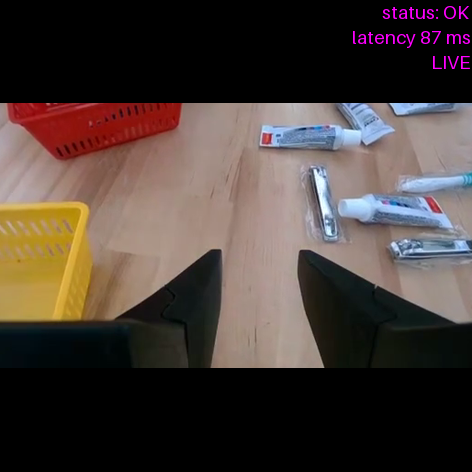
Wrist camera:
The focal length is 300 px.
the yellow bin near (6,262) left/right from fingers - left: 17.9 cm
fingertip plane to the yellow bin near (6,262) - 9.6 cm
